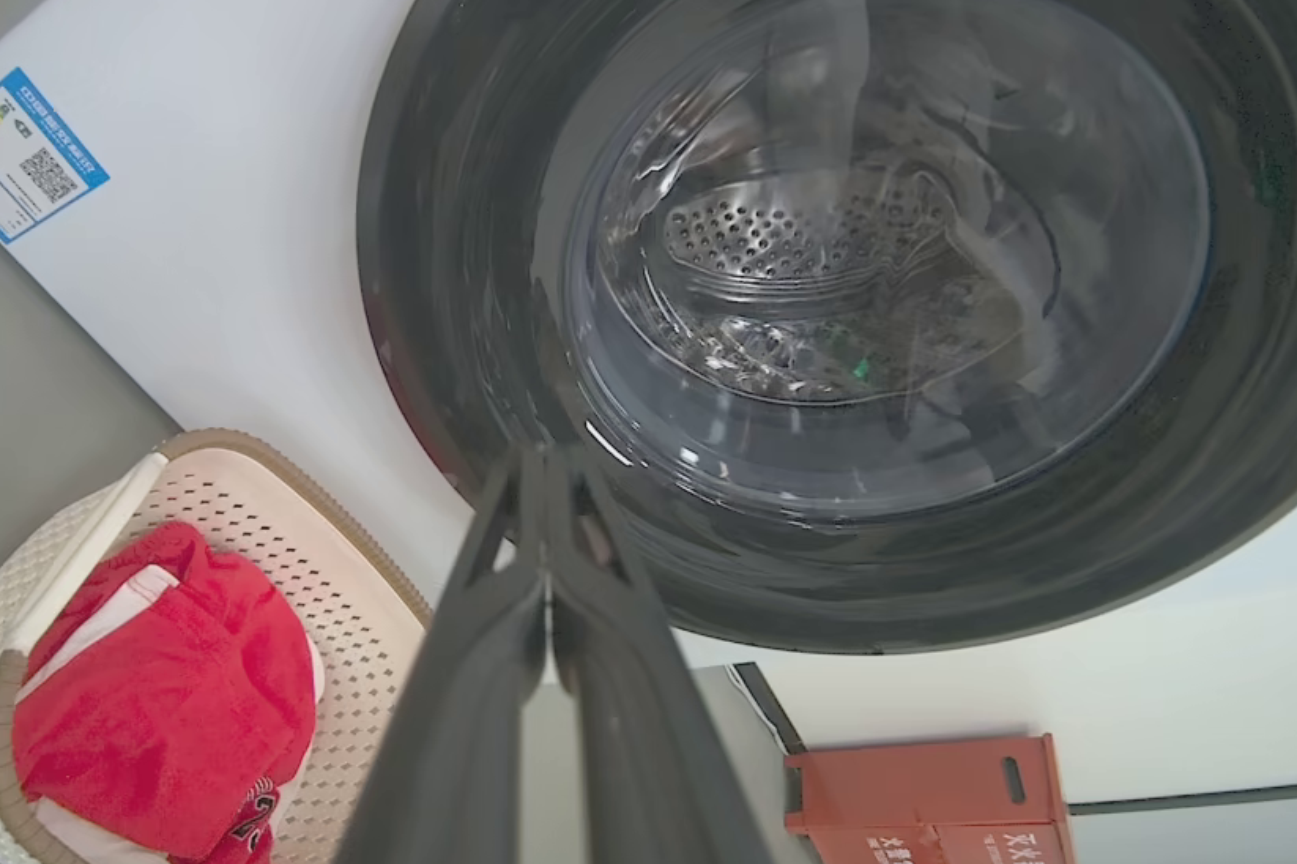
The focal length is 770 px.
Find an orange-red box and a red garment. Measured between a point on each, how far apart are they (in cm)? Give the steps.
Orange-red box: at (932, 820), depth ≈ 112.0 cm
Red garment: at (161, 726), depth ≈ 40.4 cm
Gap across the image ≈ 91.8 cm
Depth gap = 112.0 - 40.4 = 71.6 cm
Distance = √(gap across the image² + depth gap²) = √(91.8² + 71.6²) = 116.4 cm
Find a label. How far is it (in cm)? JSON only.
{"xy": [8, 158], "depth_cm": 42.3}
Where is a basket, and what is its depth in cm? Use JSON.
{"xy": [211, 481], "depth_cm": 45.5}
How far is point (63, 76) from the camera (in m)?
0.383
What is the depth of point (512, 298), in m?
0.398
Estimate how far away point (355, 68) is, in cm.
34.9
